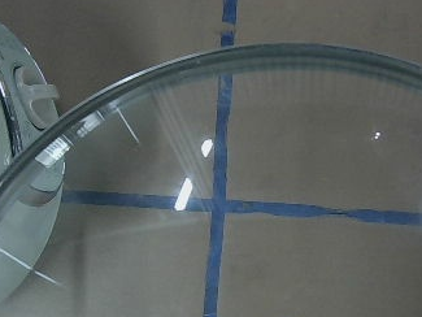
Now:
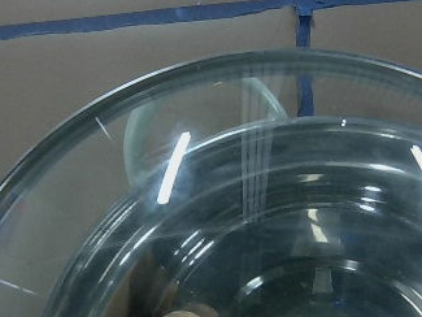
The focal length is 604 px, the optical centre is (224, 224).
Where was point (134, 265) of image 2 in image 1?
out of view
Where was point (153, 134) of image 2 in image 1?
out of view
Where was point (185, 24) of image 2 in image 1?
out of view
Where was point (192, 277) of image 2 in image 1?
out of view
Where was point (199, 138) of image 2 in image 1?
out of view
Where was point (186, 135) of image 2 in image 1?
out of view
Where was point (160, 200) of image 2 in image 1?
out of view
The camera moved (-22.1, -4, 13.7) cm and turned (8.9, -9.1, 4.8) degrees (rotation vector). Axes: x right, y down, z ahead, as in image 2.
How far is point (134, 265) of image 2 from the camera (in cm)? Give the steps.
Same point in image 1: out of view, so can't triangulate
Depth by eye ≈ 26.1 cm
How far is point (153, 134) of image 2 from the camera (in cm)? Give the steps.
Same point in image 1: out of view, so can't triangulate
Depth by eye ≈ 22.9 cm
